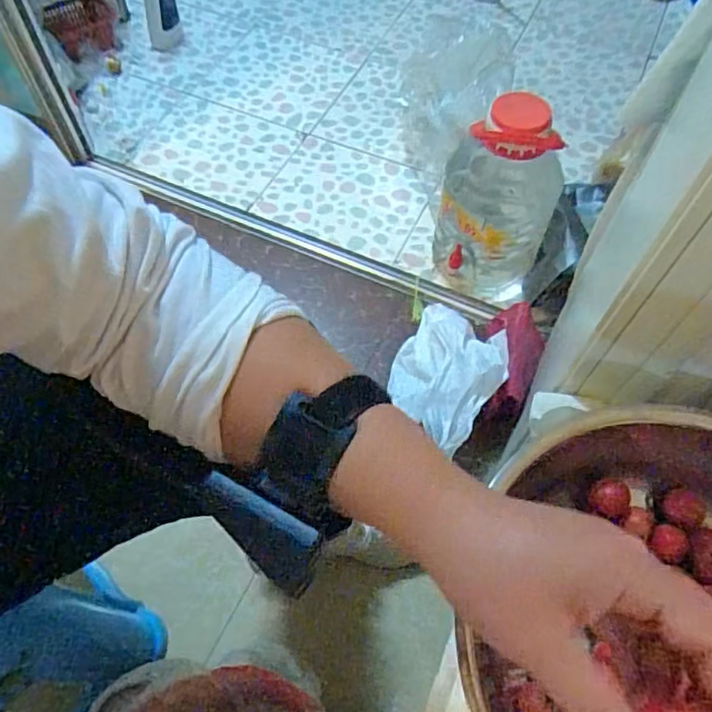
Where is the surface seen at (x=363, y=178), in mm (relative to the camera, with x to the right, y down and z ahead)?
(14, -333, 1094)

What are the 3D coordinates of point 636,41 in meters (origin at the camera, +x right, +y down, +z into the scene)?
(0.652, -0.731, 1.360)

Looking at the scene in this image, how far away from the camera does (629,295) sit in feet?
1.350

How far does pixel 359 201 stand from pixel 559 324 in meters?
0.418

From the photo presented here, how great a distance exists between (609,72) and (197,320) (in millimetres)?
1360

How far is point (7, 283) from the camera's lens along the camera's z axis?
0.227 m

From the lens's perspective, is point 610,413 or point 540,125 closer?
point 610,413

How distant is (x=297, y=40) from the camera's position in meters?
1.266

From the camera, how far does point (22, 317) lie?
0.796 ft

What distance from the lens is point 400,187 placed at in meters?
1.090

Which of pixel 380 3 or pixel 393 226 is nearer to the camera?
pixel 393 226

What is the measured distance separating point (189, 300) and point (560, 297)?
0.729m

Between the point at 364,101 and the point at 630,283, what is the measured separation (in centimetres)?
94.2

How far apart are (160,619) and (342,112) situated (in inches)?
37.88

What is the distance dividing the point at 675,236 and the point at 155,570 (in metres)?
0.673

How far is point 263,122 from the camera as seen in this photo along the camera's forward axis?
45.35 inches

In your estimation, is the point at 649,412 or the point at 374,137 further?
the point at 374,137

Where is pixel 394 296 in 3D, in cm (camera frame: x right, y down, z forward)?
(6.0, -9.3, 91.3)

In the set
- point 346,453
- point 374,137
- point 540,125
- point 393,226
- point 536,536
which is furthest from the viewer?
point 374,137

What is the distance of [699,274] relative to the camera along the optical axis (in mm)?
369

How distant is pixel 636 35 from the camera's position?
137.2 cm

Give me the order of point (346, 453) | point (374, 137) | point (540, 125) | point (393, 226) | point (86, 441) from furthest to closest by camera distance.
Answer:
1. point (374, 137)
2. point (393, 226)
3. point (540, 125)
4. point (86, 441)
5. point (346, 453)

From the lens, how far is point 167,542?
0.738 metres
